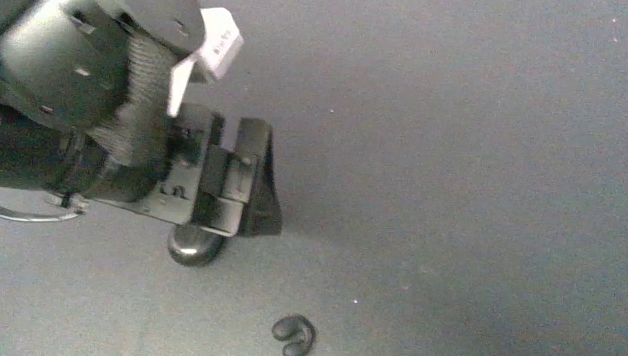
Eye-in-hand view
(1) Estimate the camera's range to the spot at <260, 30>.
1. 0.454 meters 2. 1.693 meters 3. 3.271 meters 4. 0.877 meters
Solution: 1
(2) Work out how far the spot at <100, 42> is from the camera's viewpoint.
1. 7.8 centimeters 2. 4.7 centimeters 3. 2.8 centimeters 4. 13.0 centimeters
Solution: 4
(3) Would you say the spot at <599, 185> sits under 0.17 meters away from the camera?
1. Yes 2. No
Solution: 2
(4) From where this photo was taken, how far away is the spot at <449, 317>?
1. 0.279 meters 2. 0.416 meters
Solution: 1
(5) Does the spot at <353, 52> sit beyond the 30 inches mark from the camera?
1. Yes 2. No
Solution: 2
